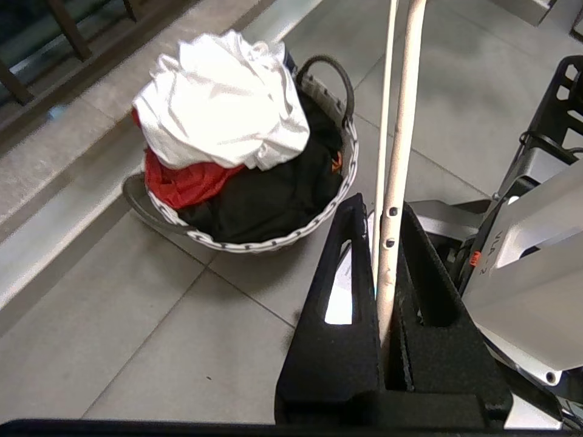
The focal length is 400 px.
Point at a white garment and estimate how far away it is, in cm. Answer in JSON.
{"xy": [219, 108], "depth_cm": 58.9}
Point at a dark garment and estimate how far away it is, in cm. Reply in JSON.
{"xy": [268, 202], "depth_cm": 66.5}
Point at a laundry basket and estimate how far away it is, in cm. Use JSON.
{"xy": [338, 110], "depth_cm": 73.5}
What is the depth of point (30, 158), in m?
0.68
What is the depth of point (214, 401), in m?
0.83
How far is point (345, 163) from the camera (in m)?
0.73
